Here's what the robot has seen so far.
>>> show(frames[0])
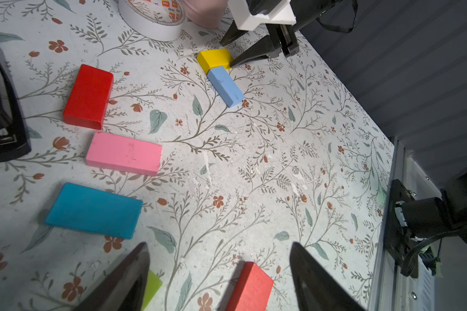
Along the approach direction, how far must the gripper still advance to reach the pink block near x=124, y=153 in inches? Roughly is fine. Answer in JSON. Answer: {"answer_in": 3}
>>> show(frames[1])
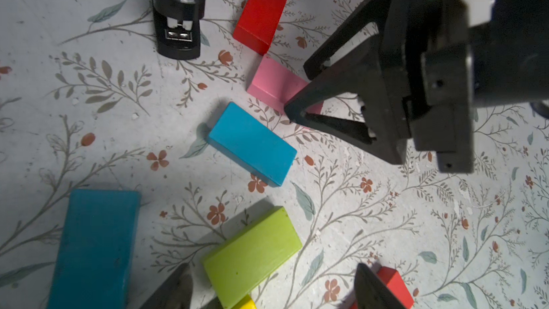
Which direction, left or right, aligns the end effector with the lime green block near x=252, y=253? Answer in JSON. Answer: {"answer": "left"}
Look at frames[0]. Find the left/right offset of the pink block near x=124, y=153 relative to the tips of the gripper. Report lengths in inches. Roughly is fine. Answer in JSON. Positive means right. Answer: {"right_in": -3}
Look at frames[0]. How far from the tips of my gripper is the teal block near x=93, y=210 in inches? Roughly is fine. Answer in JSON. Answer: {"answer_in": 4}
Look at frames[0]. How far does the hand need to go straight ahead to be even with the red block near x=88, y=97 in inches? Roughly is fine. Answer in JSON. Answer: {"answer_in": 5}
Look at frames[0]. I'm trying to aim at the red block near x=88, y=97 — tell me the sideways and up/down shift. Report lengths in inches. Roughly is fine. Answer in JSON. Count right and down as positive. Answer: {"right_in": -5, "down_in": -2}
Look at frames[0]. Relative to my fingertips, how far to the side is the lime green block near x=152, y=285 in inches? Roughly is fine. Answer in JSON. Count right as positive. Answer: {"right_in": -2}
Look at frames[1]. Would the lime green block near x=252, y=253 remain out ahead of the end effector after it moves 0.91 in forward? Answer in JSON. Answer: {"answer": true}
